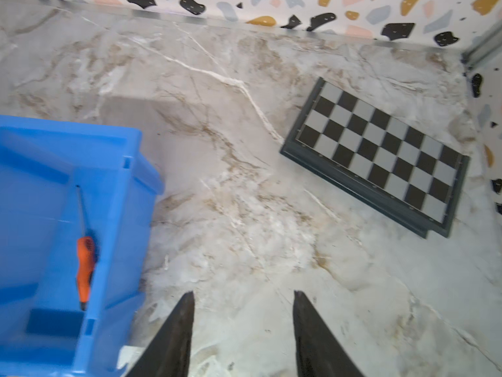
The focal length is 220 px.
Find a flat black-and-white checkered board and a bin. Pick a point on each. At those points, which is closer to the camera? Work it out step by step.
Flat black-and-white checkered board: pixel (380, 154), depth ≈ 31.6 cm
Bin: pixel (20, 194), depth ≈ 24.9 cm
Depths: 24.9 < 31.6
Closer: bin
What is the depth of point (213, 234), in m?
0.31
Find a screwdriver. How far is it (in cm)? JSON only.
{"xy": [85, 266], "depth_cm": 27.5}
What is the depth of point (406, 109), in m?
0.38
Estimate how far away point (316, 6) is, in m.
0.40
